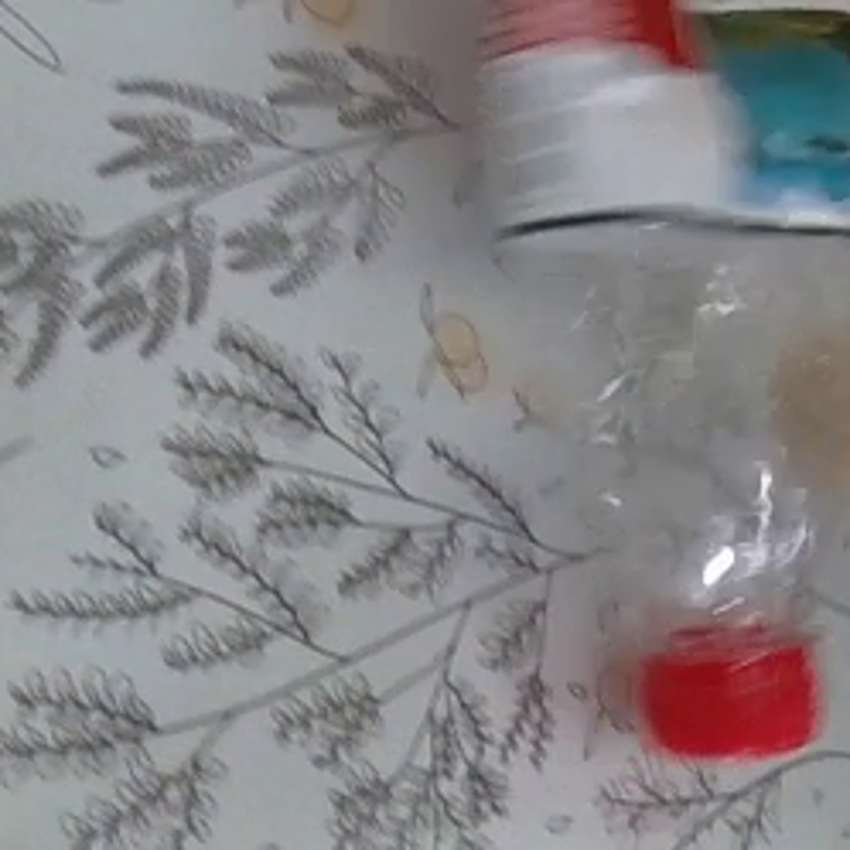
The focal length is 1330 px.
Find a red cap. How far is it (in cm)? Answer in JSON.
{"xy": [732, 691], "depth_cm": 22.9}
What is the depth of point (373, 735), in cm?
20.8
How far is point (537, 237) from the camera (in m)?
0.21
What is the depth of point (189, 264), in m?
0.19
